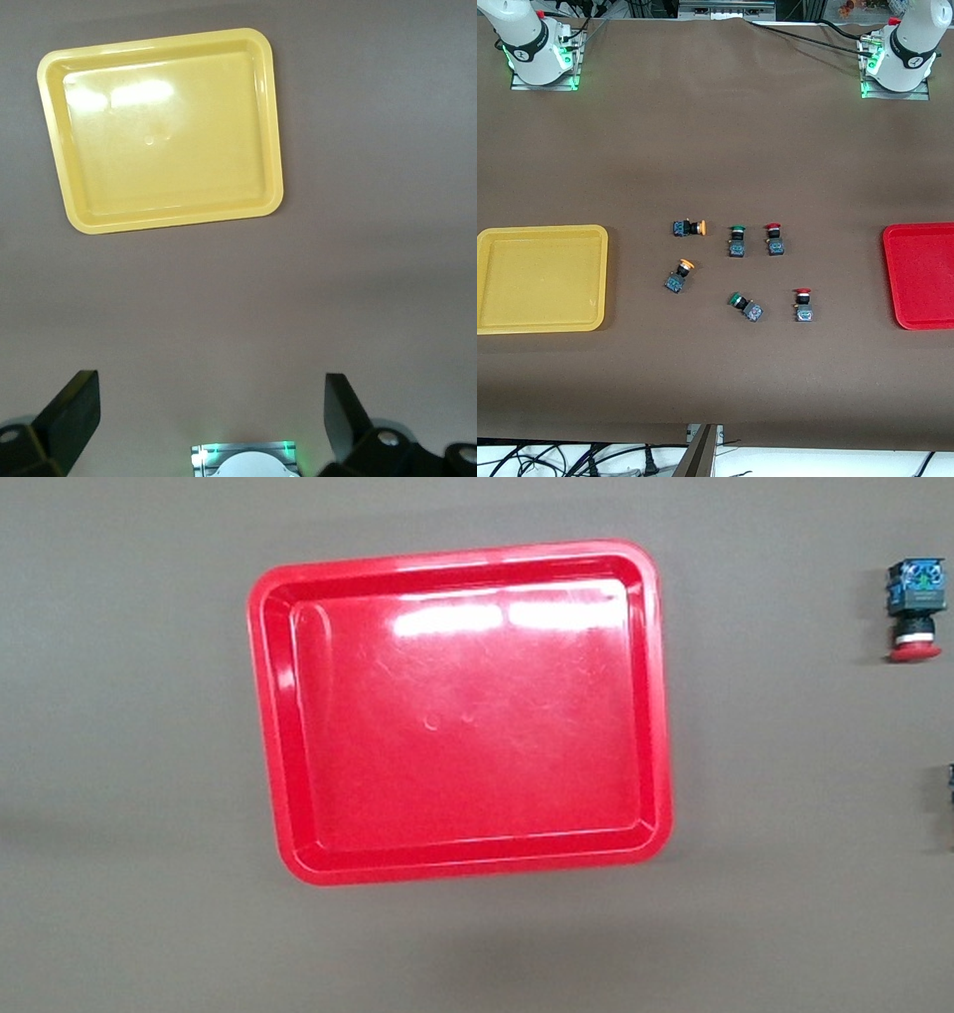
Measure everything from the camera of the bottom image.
Measure the width of the red tray at (465, 708) from the image. (Unit: cm) Return JSON.

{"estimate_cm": 33.1}

I'm wondering how far the red buttons at (914, 605) is from the red tray at (465, 708). (Unit: cm) Return JSON.

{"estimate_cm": 37.8}

